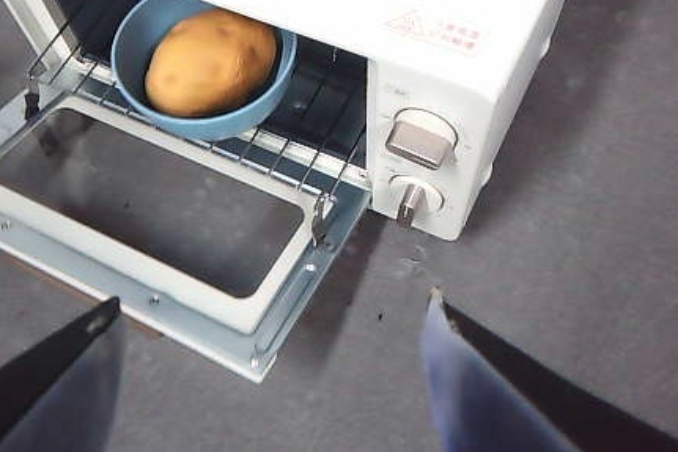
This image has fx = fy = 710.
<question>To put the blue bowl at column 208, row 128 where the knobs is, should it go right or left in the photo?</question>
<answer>right</answer>
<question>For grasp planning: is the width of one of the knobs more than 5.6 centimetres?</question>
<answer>no</answer>
